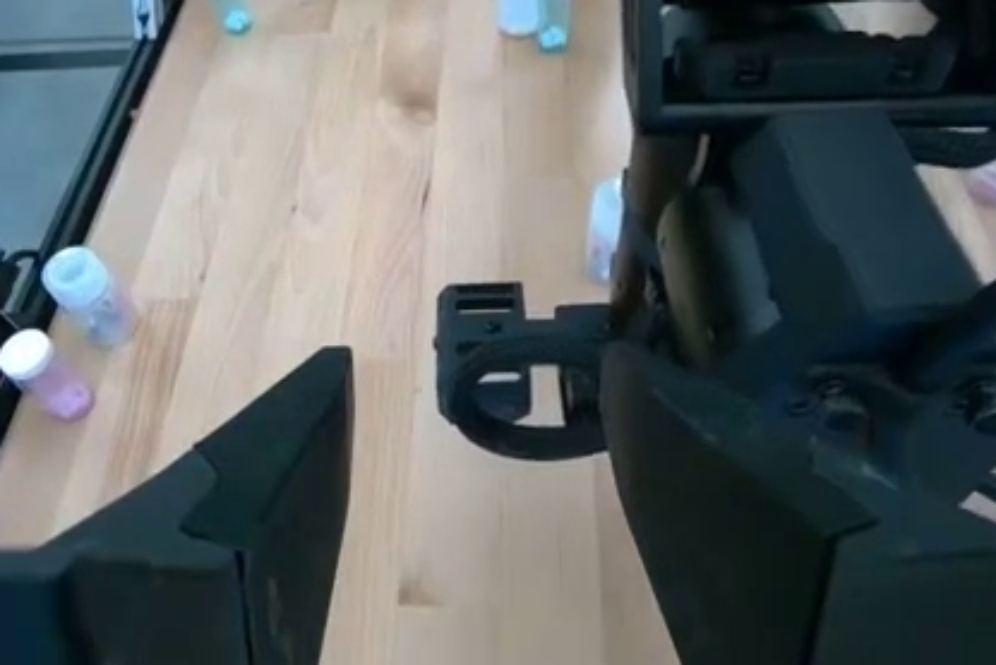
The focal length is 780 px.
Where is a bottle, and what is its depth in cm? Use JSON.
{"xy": [87, 291], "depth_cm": 43.5}
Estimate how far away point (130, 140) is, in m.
0.588
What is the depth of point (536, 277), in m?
0.468
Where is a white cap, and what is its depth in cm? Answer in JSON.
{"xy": [27, 351], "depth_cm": 40.3}
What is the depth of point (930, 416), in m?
0.134
